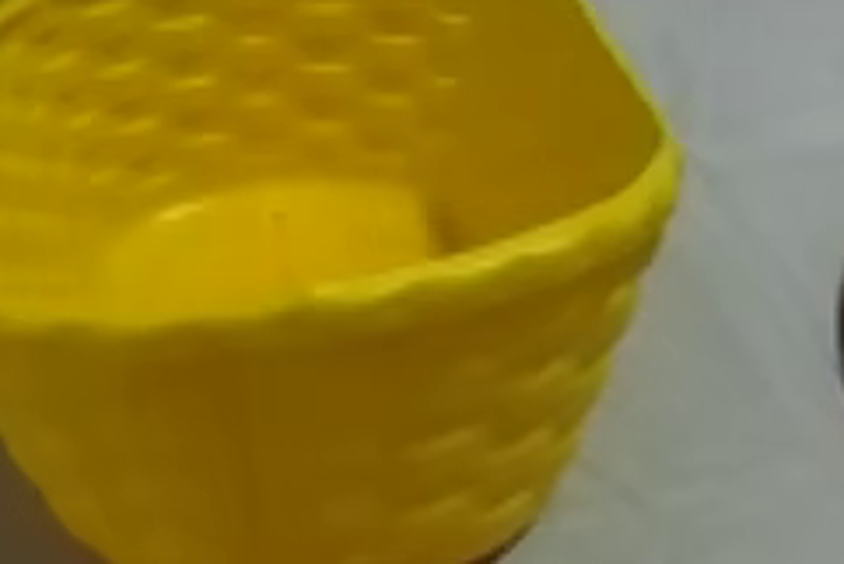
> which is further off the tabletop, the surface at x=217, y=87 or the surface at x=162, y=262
The surface at x=217, y=87.
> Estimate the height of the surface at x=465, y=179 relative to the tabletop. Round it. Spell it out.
Two centimetres.
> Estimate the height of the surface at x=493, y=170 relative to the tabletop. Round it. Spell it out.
Three centimetres.
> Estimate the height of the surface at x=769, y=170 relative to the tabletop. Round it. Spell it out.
Zero centimetres.
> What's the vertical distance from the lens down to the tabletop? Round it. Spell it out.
Twenty-nine centimetres.
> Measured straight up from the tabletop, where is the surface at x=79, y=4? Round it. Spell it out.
Nine centimetres.
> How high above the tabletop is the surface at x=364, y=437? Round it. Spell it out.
Seven centimetres.
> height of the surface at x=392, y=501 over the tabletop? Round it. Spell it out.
Five centimetres.
